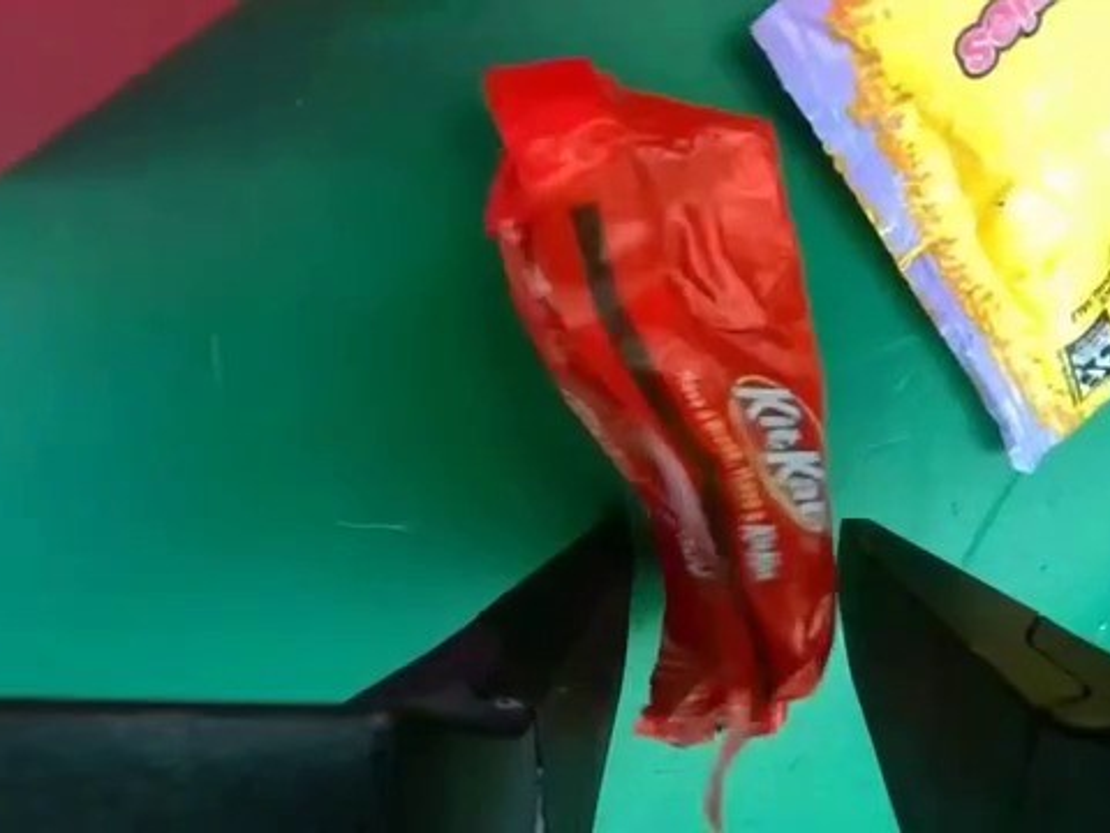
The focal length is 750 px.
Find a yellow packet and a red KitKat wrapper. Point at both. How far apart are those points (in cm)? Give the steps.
Yellow packet: at (1053, 130), depth ≈ 8.9 cm
Red KitKat wrapper: at (637, 220), depth ≈ 7.8 cm
Offset across the image ≈ 5.2 cm
Depth offset = 8.9 − 7.8 = 1.1 cm
Straight-line distance = √(offset across the image² + depth offset²) = √(5.2² + 1.1²) = 5.3 cm
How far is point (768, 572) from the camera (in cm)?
8.9
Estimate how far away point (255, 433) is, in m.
0.092
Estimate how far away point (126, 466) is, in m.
0.089
